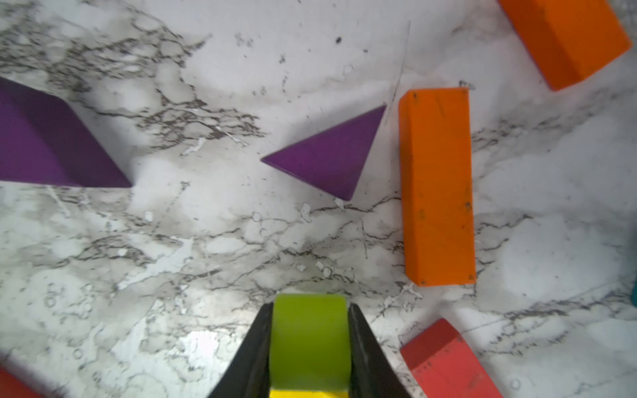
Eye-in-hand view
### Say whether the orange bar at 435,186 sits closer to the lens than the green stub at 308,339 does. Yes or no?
no

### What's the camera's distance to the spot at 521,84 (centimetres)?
around 12.0 centimetres

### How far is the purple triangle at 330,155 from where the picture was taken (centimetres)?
around 9.3 centimetres

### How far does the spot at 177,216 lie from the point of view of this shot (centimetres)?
around 12.2 centimetres

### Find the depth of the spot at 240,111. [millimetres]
around 121 millimetres

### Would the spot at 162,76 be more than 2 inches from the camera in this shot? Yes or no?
yes

